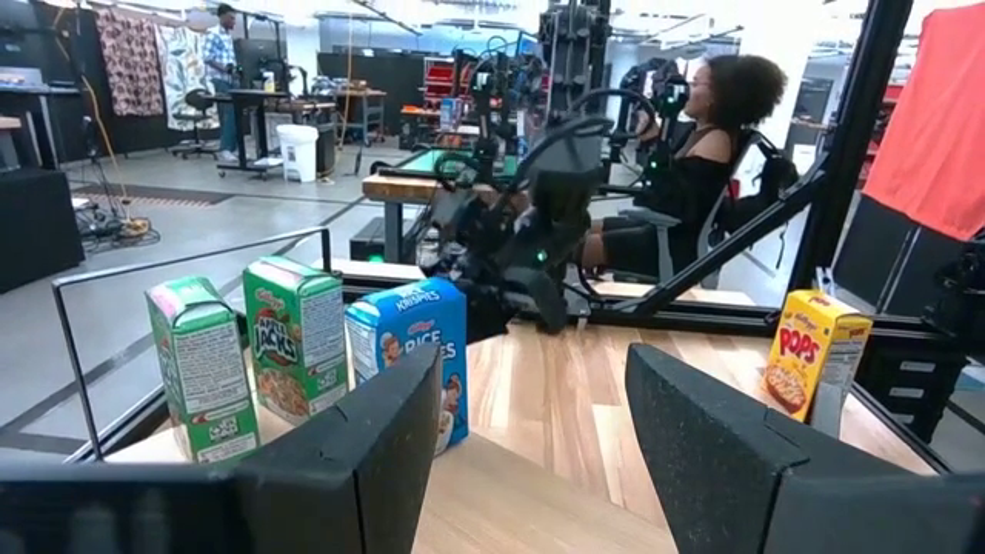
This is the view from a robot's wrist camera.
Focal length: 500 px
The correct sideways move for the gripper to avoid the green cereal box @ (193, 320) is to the right.
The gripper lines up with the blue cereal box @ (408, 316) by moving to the left.
